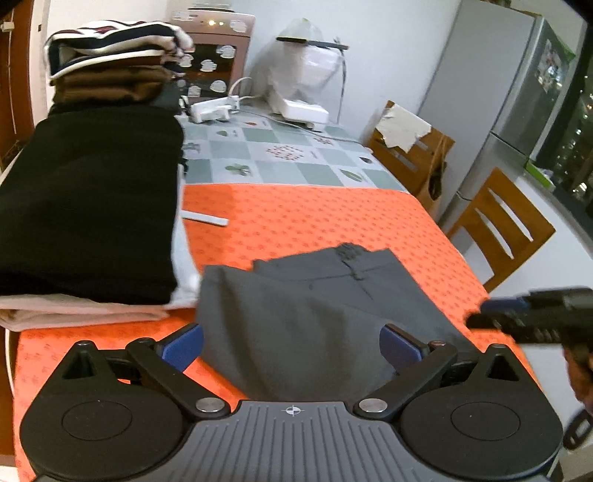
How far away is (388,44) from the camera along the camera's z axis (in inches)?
38.53

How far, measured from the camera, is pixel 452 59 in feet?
3.295

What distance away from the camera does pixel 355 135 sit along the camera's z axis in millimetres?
1347

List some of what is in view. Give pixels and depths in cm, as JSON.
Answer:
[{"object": "small white flat strip", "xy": [205, 218], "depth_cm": 42.0}, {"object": "pale folded garment", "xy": [74, 309], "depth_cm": 21.9}, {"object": "orange patterned cloth", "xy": [333, 215], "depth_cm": 51.6}, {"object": "green-and-white checked cloth", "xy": [281, 156], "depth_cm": 64.9}]

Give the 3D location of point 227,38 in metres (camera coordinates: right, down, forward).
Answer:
(-0.206, -0.681, 0.654)

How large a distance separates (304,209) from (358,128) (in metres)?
1.052

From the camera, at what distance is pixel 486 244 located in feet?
3.223

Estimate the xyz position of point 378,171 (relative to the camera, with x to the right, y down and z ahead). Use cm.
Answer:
(24.1, -23.4, 72.9)

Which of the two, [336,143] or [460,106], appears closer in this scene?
[336,143]

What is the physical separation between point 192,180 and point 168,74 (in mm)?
213

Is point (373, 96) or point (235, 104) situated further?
point (373, 96)

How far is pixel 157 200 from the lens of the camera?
270 mm

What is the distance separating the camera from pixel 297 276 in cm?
36.2

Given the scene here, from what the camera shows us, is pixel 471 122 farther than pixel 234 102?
Yes

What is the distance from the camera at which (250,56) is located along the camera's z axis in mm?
891

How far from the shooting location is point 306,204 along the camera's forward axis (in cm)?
51.9

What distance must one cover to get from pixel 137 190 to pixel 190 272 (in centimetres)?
10.7

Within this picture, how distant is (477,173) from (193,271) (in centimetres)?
135.0
